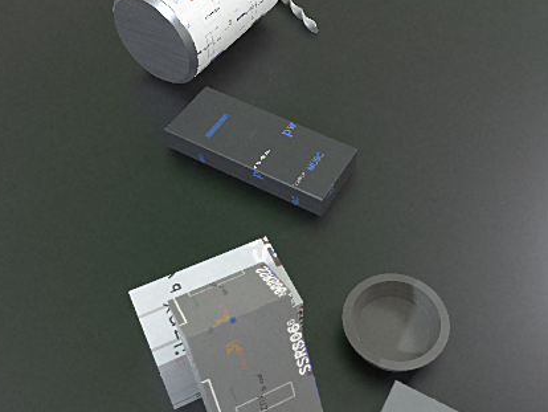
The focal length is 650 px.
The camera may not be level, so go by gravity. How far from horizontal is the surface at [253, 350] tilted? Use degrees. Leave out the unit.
60
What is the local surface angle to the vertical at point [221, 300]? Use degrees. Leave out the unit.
60
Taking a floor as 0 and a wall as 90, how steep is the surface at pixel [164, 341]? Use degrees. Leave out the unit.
0
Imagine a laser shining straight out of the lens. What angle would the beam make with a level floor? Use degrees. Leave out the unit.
53
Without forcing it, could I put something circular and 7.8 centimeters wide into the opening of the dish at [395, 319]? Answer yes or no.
No.
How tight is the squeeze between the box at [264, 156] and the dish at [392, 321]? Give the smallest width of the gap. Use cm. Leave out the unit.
5.8
